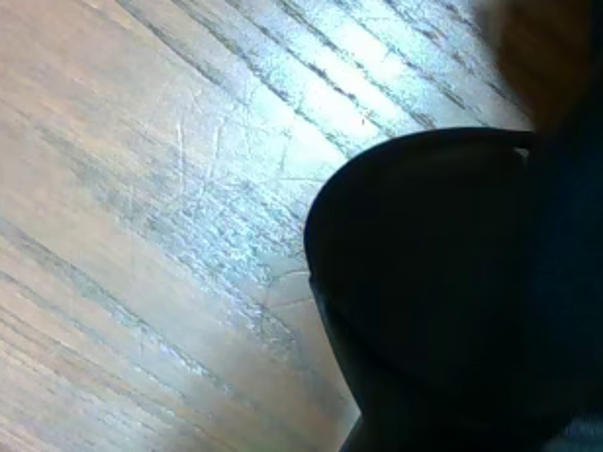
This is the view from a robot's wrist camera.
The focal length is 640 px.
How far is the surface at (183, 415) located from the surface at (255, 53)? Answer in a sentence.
The Euclidean distance from the surface at (183, 415) to the surface at (255, 53) measures 0.112 meters.
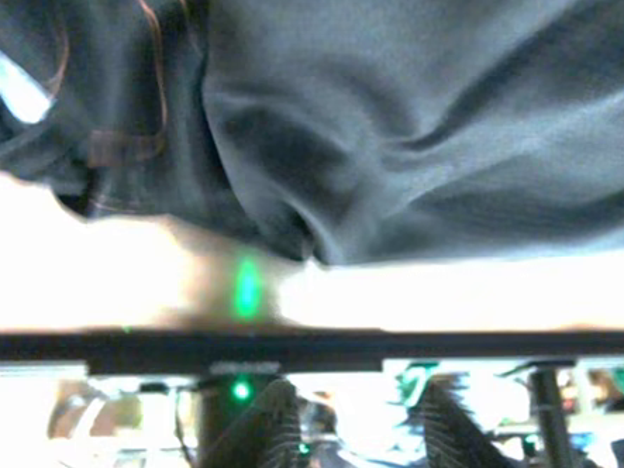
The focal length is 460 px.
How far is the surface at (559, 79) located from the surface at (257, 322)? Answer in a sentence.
The Euclidean distance from the surface at (559, 79) to the surface at (257, 322) measures 0.226 meters.
